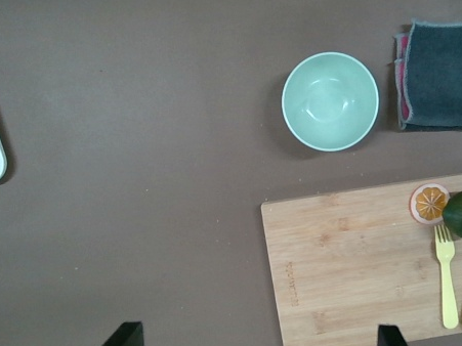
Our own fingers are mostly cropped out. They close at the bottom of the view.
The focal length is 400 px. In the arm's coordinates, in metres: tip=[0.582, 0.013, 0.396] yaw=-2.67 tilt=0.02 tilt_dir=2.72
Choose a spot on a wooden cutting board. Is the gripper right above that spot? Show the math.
Wooden cutting board: at (354, 267)
Going straight down, the gripper lands at: (276, 194)
Gap right in the picture ≈ 0.111 m
Gap up in the picture ≈ -0.105 m
Picture right, in the arm's axes = (cos(yaw), sin(yaw)) = (cos(-2.67), sin(-2.67)) = (-0.891, -0.454)
Picture up, in the arm's axes = (-sin(yaw), cos(yaw)) = (0.454, -0.891)
Move = gap right × picture right + gap up × picture up = 0.111 × (-0.891, -0.454) + (-0.105) × (0.454, -0.891) = (-0.147, 0.043) m
New position = tip + move = (0.582, 0.013) + (-0.147, 0.043) = (0.435, 0.056) m
Length of the move = √((-0.147)² + 0.043²) = 0.153 m
Lined up (within 0.02 m)? 0.153 ≥ 0.02, so no
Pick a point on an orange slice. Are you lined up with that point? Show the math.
Orange slice: at (429, 198)
Going straight down, the gripper lands at: (276, 194)
Gap right in the picture ≈ 0.212 m
Gap up in the picture ≈ -0.004 m
Picture right, in the arm's axes = (cos(yaw), sin(yaw)) = (cos(-2.67), sin(-2.67)) = (-0.891, -0.454)
Picture up, in the arm's axes = (-sin(yaw), cos(yaw)) = (0.454, -0.891)
Move = gap right × picture right + gap up × picture up = 0.212 × (-0.891, -0.454) + (-0.004) × (0.454, -0.891) = (-0.191, -0.093) m
New position = tip + move = (0.582, 0.013) + (-0.191, -0.093) = (0.391, -0.080) m
Length of the move = √((-0.191)² + (-0.093)²) = 0.212 m
Lined up (within 0.02 m)? 0.212 ≥ 0.02, so no
